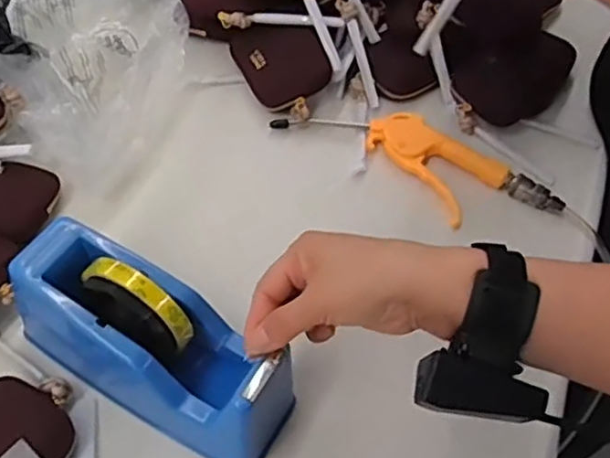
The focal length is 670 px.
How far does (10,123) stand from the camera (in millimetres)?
612

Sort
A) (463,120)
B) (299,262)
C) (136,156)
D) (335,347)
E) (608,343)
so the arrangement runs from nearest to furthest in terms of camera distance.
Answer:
(608,343), (299,262), (335,347), (136,156), (463,120)

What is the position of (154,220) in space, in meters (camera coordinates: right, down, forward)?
(-0.142, -0.008, 0.638)

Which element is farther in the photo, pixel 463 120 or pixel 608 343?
pixel 463 120

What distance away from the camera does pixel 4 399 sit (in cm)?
45.1

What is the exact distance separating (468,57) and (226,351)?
402 millimetres

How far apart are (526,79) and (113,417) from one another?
51.0 cm

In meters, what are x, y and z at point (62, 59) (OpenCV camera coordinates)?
(-0.236, -0.164, 0.647)

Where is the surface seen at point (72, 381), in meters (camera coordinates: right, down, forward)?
(-0.172, 0.113, 0.503)

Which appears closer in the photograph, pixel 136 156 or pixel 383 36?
pixel 136 156

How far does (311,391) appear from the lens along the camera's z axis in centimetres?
50.9

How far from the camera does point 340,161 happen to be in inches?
25.97

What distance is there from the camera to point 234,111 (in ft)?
2.212

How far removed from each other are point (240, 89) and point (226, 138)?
0.066 metres

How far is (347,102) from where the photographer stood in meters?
0.697

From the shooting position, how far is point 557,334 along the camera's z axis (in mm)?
381

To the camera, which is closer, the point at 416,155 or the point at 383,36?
the point at 416,155

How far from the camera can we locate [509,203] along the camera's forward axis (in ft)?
2.114

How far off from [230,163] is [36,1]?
0.280 m

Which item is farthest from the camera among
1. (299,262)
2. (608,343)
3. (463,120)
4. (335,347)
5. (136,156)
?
(463,120)

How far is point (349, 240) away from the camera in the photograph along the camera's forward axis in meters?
0.407

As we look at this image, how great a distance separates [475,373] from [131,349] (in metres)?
0.216

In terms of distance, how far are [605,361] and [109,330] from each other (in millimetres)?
303
